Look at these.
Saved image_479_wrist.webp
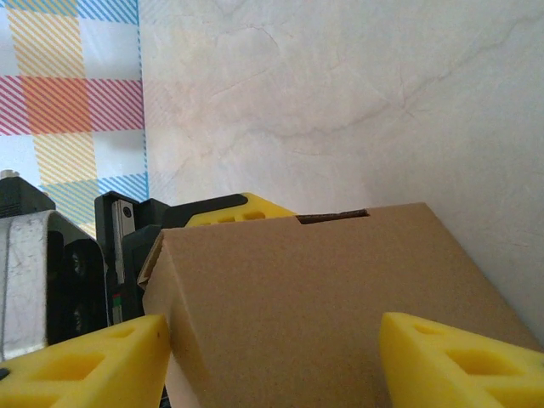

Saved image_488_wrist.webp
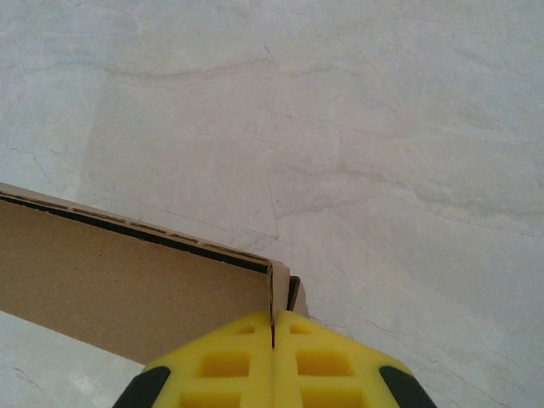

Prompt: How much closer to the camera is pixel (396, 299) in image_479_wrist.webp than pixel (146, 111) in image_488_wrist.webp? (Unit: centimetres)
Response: 21.3 cm.

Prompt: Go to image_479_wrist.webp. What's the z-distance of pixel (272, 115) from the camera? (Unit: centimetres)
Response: 27.0 cm.

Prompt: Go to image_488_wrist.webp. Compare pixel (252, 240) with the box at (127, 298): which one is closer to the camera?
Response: The box at (127, 298).

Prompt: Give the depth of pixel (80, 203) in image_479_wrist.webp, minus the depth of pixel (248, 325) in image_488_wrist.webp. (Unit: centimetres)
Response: 53.0 cm.

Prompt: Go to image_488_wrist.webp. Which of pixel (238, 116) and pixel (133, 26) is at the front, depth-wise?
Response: Pixel (238, 116).

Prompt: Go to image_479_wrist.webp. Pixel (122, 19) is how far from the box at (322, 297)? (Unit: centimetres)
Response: 60.2 cm.

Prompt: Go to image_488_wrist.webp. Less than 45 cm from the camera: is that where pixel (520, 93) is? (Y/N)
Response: Y.

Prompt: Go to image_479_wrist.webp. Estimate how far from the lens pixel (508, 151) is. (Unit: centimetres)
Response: 14.0 cm.

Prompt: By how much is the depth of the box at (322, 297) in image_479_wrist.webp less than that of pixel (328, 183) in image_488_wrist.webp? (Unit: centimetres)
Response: 17.3 cm.

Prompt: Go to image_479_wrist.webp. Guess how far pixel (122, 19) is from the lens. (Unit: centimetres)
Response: 53.8 cm.

